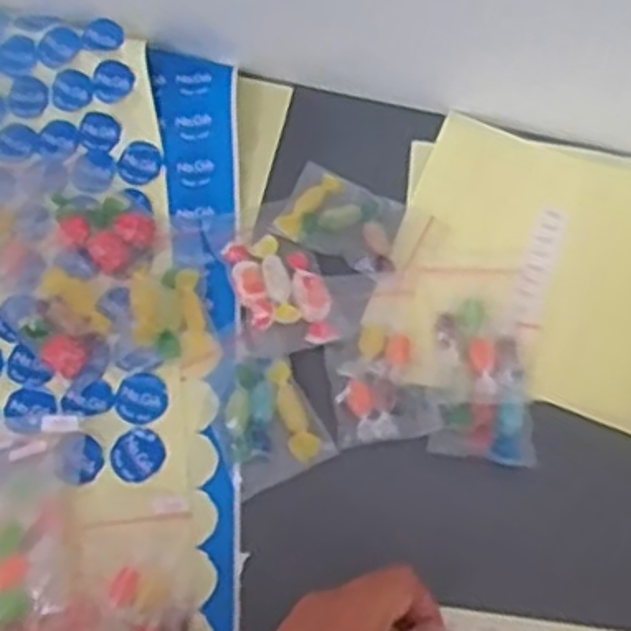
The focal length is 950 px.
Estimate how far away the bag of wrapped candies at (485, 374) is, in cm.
52.4
